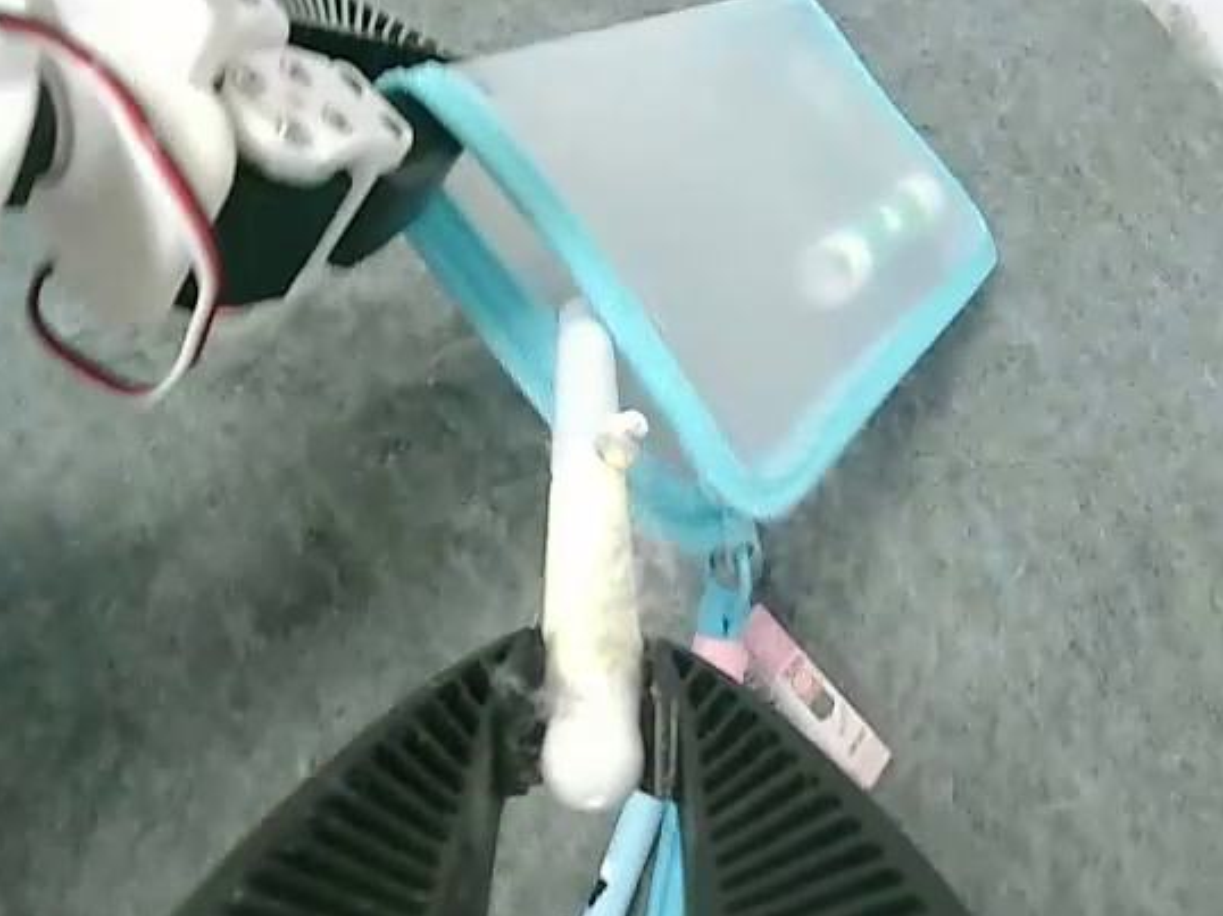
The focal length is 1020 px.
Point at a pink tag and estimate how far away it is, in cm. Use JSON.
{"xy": [801, 689], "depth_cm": 30.0}
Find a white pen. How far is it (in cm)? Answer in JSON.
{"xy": [589, 621], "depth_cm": 13.8}
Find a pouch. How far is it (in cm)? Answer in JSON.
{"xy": [712, 212], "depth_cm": 27.3}
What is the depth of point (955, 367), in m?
0.361
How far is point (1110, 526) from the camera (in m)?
0.356
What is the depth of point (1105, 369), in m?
0.377
